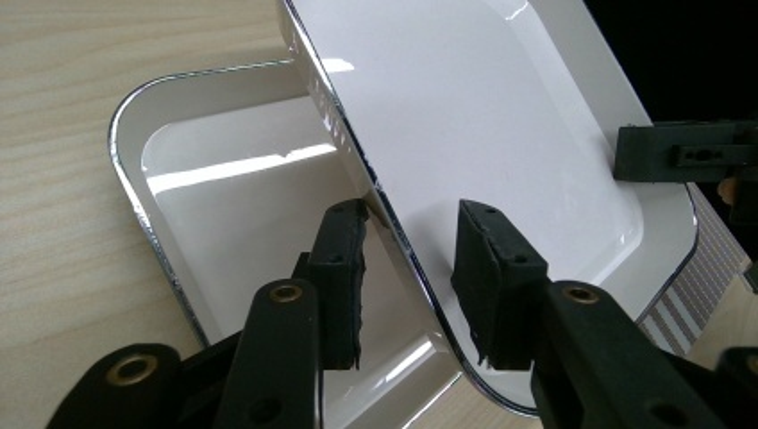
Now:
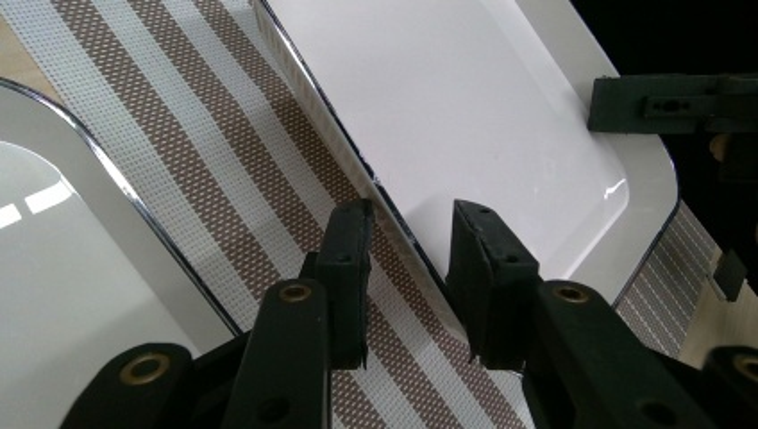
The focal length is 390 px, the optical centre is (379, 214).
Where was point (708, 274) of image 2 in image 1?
[739, 271]
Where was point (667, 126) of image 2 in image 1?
moved
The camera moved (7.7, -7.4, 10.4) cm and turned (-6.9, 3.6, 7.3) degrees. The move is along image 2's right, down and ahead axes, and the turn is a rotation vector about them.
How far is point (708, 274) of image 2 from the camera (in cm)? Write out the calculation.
Same point in image 1: (739, 271)
Lens distortion: small
With the camera's turn undone = (739, 271) rotated by (6.9, -3.6, -7.3) degrees = (696, 180)
Shift in y = 180 − 274 = -94 px
Pixels from centre = 180 − 214 = -34 px
Depth = (focal length × move down − pixels from centre × move ahead) ÷ shift = (390 × (-7.4) − (-34) × 10.4) ÷ (-94) = (-2886 − (-353.6)) ÷ (-94) = -2532.4 ÷ (-94) = 26.9 cm
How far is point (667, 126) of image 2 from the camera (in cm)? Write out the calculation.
Same point in image 1: it moved, so can't triangulate
Depth ≈ 15.9 cm
